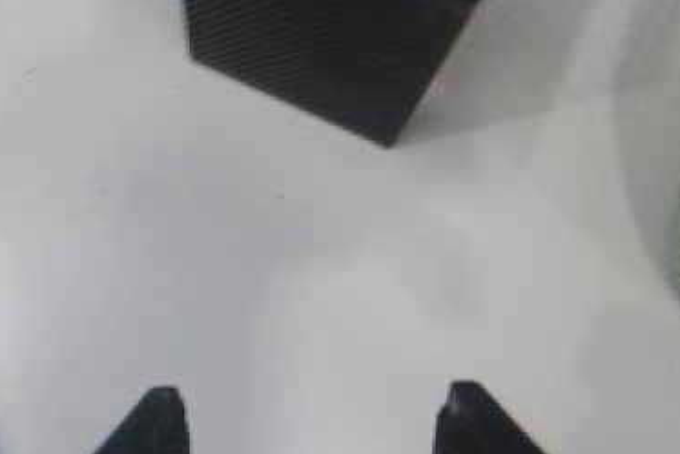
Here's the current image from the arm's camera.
Is the pen holder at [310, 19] within a radius of 18 centimetres around the gripper fingertips?
yes

